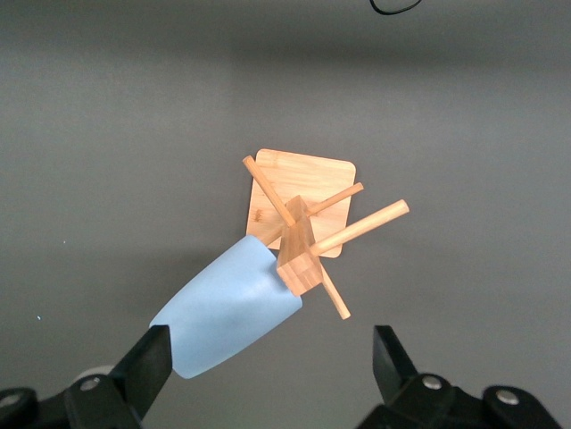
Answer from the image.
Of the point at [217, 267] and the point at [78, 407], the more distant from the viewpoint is the point at [217, 267].
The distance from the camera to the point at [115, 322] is 620mm.
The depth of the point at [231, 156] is 573mm.
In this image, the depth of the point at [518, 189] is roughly 578mm.
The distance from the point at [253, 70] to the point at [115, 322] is 502mm.
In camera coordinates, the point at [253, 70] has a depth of 552mm.
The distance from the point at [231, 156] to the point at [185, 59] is 170mm.
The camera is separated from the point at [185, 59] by 550mm.
